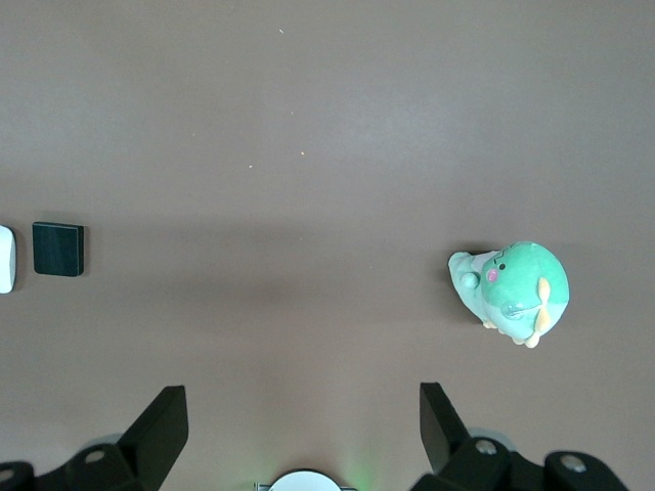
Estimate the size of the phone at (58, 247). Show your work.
Real size: about 8.5 cm
Endpoints: (58, 223), (58, 275)
Apparent size = 275 - 223 = 52 px
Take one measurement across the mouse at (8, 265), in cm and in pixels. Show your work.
Real size: about 10.6 cm
Endpoints: (8, 228), (8, 293)
Apparent size = 293 - 228 = 65 px
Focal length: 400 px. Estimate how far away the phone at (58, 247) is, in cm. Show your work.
Depth = focal length * real size / apparent size = 400 * 8.5 / 52 = 65.4 cm
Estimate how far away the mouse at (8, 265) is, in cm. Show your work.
Depth = focal length * real size / apparent size = 400 * 10.6 / 65 = 65.2 cm
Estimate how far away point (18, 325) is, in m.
0.669
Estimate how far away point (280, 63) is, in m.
0.587
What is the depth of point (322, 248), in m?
0.642
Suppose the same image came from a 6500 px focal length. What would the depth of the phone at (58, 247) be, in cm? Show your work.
Depth = focal length * real size / apparent size = 6500 * 8.5 / 52 = 1062.5 cm
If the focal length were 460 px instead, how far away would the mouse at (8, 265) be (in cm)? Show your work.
Depth = focal length * real size / apparent size = 460 * 10.6 / 65 = 75.0 cm
